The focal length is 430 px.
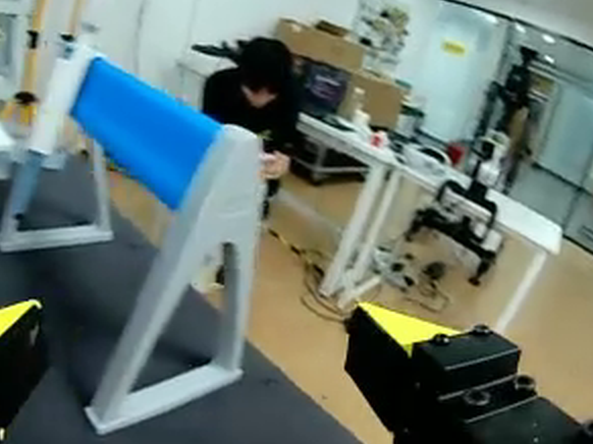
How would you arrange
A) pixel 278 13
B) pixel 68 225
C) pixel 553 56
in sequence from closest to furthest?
pixel 68 225 → pixel 278 13 → pixel 553 56

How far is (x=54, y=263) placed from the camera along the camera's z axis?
1.563 feet

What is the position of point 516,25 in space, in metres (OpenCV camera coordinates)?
(3.069, -2.382, 4.741)

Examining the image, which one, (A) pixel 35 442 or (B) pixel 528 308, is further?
(B) pixel 528 308

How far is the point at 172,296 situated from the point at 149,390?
0.140 m

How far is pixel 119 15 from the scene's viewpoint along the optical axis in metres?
2.266

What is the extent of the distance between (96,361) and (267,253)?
1.899 meters

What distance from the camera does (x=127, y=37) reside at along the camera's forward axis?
238.9cm

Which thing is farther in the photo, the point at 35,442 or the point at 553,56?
the point at 553,56

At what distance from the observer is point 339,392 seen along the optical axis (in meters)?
1.534

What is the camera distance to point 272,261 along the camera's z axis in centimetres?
223.3

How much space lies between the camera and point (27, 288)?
0.421 metres

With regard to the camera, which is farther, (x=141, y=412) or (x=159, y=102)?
(x=141, y=412)

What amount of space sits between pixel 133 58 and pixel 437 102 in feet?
14.440

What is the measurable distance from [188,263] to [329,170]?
3260 millimetres

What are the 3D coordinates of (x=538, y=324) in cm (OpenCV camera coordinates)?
(165.2, 72.7, 249.9)

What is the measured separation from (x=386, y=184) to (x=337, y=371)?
2.754ft

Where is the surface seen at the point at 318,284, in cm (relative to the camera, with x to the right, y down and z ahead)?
(12.0, 31.5, 218.0)

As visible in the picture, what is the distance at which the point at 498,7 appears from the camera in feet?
15.665

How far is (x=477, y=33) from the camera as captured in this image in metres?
5.081

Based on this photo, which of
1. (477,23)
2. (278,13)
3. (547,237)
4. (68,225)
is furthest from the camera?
(477,23)

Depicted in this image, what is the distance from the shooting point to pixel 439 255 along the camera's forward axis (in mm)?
3014

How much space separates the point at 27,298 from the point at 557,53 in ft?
19.607
